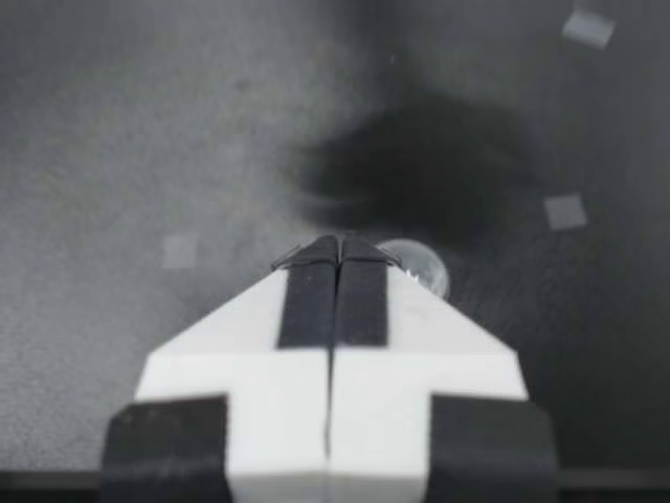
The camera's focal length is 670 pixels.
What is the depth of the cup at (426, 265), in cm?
36.2
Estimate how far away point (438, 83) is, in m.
0.412
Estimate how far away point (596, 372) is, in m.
0.326
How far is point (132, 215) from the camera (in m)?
0.394
